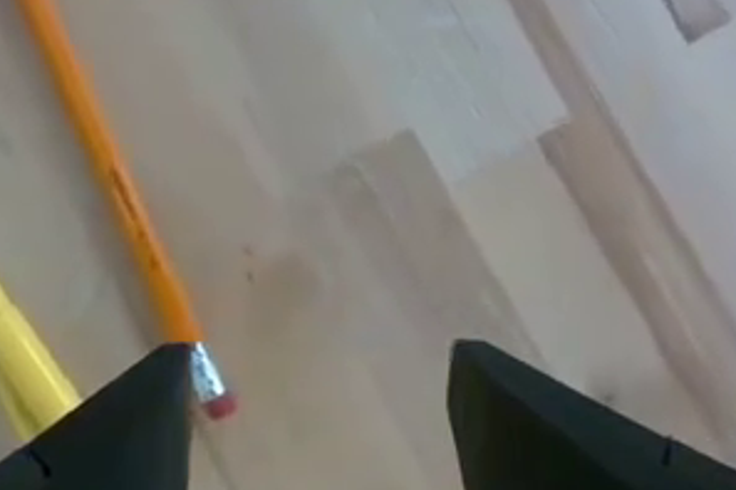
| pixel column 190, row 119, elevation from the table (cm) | 0.0 |
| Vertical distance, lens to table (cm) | 20.6 |
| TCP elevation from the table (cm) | 9.9 |
